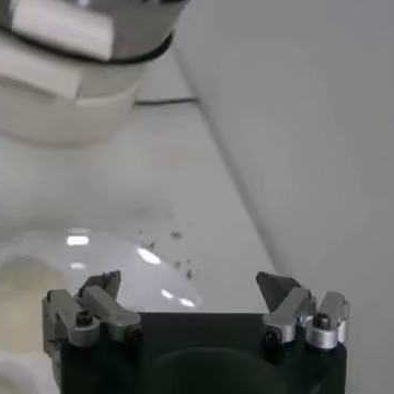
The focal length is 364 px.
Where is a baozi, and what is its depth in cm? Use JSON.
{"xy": [18, 302], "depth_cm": 32.7}
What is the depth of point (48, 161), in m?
0.44
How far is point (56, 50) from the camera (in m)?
0.32
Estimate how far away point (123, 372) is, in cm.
13.0
